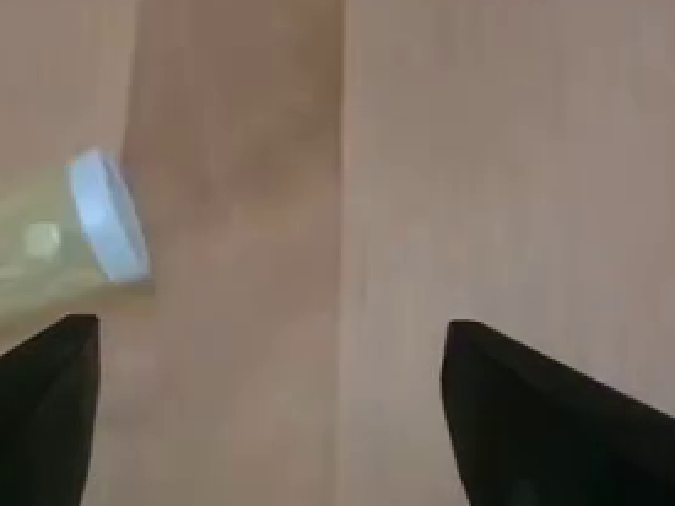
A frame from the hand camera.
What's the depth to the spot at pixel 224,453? ~15.2 cm.
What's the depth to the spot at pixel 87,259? ~14.8 cm.
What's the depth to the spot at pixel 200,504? ~15.0 cm.
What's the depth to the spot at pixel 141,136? ~16.8 cm.
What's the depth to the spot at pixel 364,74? ~17.5 cm.
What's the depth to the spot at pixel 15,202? ~15.6 cm.
